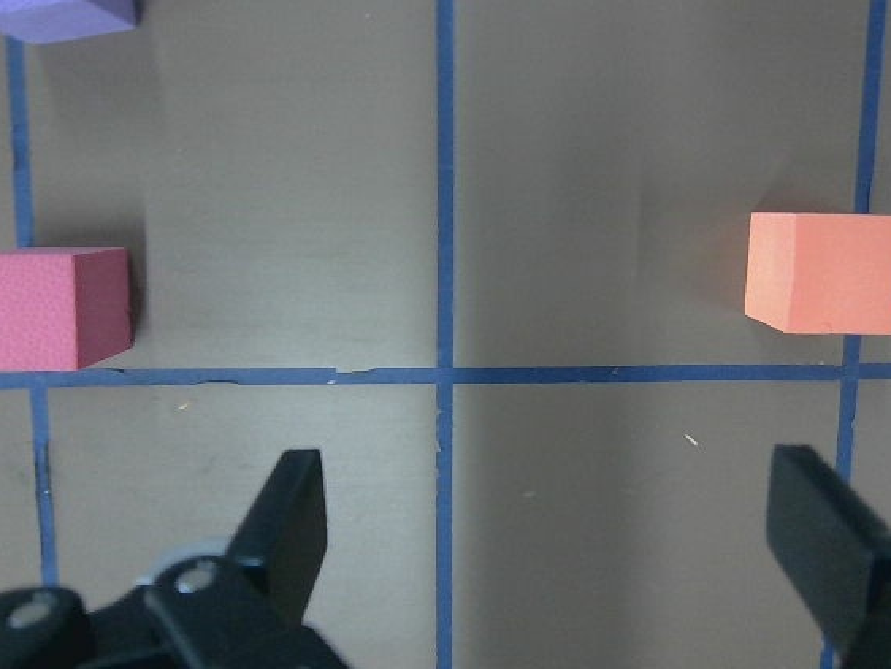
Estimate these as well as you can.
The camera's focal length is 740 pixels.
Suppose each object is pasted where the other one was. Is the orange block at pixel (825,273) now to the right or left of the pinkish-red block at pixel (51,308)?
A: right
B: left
B: left

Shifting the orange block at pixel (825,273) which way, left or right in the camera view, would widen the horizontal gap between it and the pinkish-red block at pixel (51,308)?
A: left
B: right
B: right

